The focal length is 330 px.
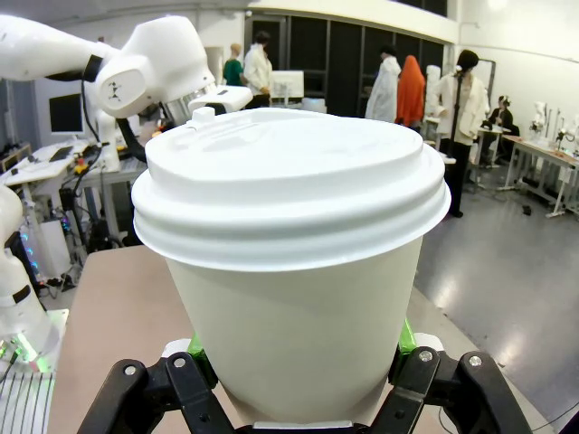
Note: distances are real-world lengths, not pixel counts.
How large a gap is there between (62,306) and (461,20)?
8.255 metres

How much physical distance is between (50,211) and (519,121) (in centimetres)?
670.8

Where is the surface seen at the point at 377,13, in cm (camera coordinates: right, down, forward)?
(167.3, -403.2, 524.1)

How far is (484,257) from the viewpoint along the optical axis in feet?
8.033

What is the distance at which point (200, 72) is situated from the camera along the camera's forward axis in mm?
426

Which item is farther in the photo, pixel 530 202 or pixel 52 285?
pixel 530 202

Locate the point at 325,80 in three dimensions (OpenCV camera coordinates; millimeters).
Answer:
(665, -2700, 5789)

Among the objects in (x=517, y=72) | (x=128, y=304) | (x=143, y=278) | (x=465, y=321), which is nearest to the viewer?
(x=128, y=304)

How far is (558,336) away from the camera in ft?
5.070

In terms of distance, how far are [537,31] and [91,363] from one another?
6823 millimetres

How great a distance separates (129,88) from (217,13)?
5.642 metres

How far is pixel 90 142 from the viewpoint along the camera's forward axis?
2390mm

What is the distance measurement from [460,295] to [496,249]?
0.922 metres

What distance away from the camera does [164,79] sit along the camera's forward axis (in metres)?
0.388

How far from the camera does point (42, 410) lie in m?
0.486

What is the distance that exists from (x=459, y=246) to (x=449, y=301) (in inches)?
32.79

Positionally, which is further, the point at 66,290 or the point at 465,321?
the point at 66,290

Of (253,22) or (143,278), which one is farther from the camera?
(253,22)

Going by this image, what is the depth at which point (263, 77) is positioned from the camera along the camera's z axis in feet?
12.218

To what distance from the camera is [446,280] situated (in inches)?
84.97

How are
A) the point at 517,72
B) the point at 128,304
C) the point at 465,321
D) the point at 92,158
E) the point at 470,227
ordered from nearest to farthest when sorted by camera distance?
1. the point at 128,304
2. the point at 465,321
3. the point at 92,158
4. the point at 470,227
5. the point at 517,72

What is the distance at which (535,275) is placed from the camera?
85.54 inches

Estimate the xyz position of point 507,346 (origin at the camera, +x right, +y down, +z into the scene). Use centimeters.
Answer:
(127.1, 71.1, 155.0)
